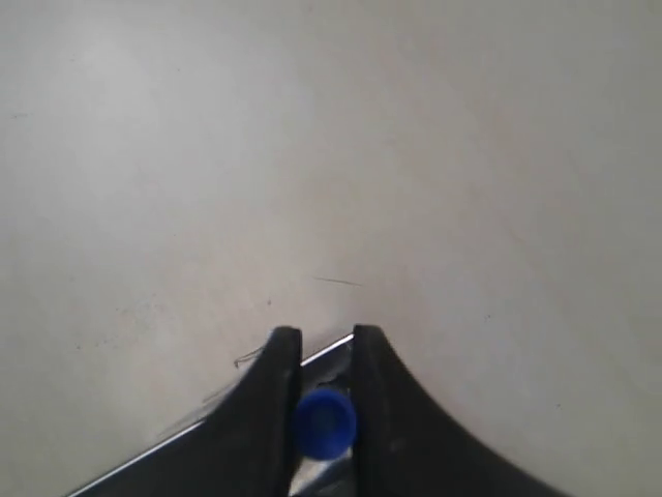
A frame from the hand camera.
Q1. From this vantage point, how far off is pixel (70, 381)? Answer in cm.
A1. 24.1

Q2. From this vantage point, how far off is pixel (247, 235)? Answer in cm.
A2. 25.9

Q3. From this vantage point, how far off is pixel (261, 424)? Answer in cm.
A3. 7.6

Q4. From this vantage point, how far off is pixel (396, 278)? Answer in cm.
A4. 25.6

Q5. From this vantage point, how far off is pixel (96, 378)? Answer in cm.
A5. 24.2

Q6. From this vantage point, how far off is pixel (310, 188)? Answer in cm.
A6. 26.6

